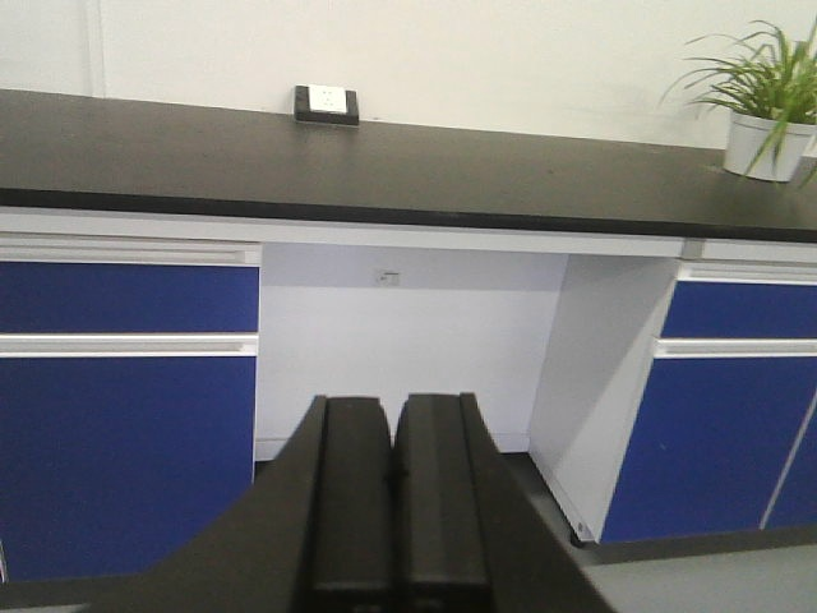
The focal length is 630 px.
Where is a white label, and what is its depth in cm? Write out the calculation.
Position in the image: (327, 98)
Edges: (310, 97), (345, 100)
Apparent size = sqrt((345 - 310)^2 + (100 - 97)^2) = 35 px
Physical size: about 8.4 cm
Depth = focal length * physical size / apparent size = 630 * 8.4 / 35 = 151.2 cm
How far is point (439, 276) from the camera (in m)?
1.410
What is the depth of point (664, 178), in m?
1.332
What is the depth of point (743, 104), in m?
1.446
